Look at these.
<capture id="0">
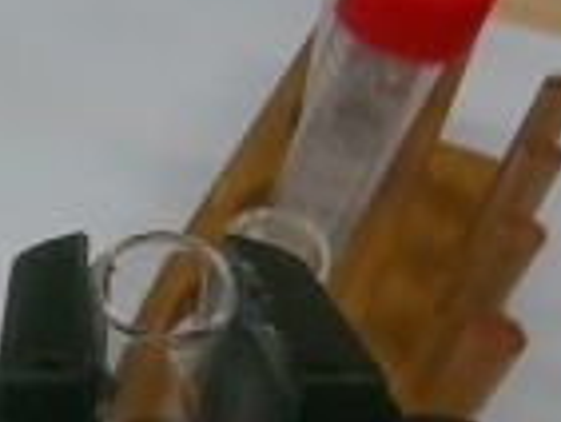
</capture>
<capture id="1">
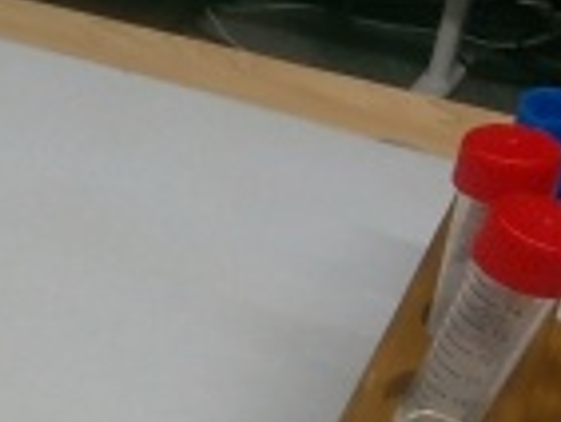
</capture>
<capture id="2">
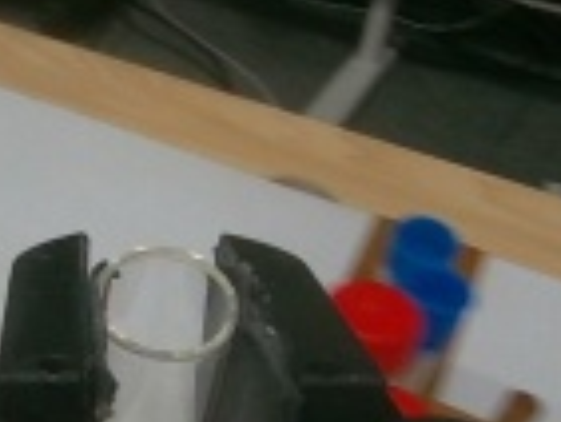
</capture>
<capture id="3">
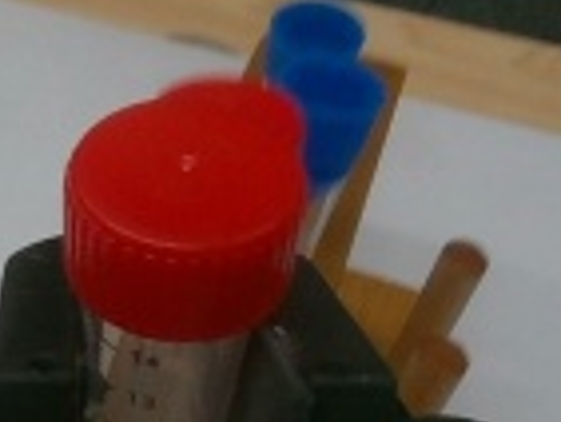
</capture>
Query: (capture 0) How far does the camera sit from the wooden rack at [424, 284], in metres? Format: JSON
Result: {"value_m": 0.255}
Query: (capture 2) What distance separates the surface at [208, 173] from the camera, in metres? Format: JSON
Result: {"value_m": 0.442}
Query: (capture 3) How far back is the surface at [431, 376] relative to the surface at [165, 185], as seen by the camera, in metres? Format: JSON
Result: {"value_m": 0.094}
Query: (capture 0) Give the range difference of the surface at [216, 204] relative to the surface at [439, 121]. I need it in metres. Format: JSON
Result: {"value_m": -0.033}
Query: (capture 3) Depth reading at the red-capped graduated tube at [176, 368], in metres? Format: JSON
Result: {"value_m": 0.080}
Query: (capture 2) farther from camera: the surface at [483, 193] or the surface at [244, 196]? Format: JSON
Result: {"value": "surface at [483, 193]"}
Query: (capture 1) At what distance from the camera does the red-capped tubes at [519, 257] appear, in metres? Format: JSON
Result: {"value_m": 0.174}
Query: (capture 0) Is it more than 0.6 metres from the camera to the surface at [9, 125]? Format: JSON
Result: {"value": false}
